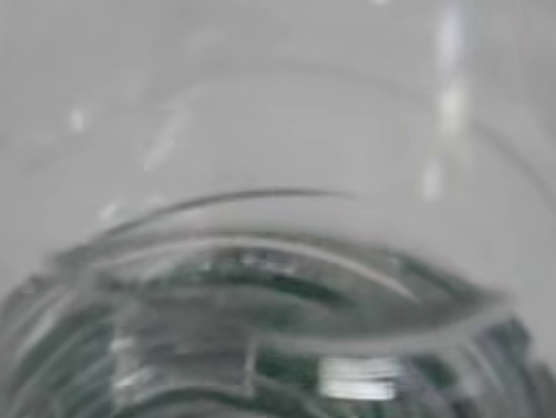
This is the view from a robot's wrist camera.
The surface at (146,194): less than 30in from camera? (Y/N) Y
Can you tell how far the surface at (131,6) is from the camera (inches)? It's about 14.7in away.
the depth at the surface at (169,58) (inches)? The surface at (169,58) sits about 13.6in away.
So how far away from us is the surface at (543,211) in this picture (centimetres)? Maybe 29.0cm.
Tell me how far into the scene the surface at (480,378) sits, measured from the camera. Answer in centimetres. Depth: 22.8cm.
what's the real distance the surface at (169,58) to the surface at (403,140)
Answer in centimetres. They're about 9.2cm apart.
